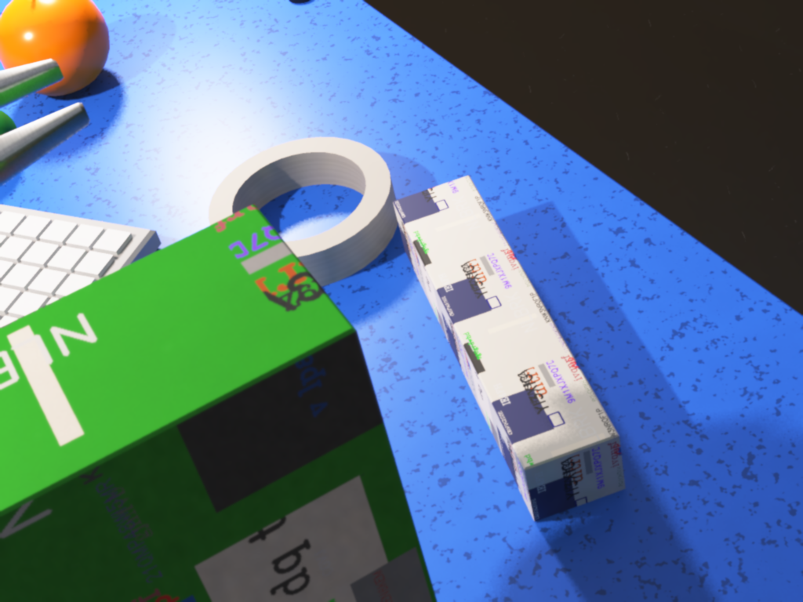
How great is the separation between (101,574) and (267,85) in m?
0.591

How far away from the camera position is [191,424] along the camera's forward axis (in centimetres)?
31.1

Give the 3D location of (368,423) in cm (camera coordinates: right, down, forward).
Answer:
(-0.8, 3.1, 34.0)

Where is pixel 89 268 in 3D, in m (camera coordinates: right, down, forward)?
(-0.172, -0.018, 0.750)

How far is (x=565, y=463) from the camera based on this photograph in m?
0.573

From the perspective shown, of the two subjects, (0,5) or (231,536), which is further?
(0,5)

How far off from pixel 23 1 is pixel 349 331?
0.638 m

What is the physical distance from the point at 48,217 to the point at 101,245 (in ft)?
0.178

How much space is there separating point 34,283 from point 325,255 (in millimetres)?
166

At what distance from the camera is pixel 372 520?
1.188 feet

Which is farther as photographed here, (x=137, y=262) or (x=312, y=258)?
(x=312, y=258)

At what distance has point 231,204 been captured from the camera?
2.481 feet

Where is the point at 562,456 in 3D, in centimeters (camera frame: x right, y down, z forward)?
(6.7, 6.5, 56.9)

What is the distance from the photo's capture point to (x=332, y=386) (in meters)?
0.327

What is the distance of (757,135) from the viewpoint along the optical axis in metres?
1.857

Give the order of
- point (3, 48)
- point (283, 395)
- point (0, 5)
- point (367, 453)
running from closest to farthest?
point (283, 395), point (367, 453), point (3, 48), point (0, 5)

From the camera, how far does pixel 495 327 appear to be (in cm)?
63.0

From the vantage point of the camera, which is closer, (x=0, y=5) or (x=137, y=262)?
(x=137, y=262)

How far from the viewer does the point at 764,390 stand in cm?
62.2

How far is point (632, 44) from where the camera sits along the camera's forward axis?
2067 mm

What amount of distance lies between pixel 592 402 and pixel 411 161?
253 millimetres

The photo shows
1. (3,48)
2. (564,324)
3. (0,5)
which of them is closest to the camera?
(564,324)

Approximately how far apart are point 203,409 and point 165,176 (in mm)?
536
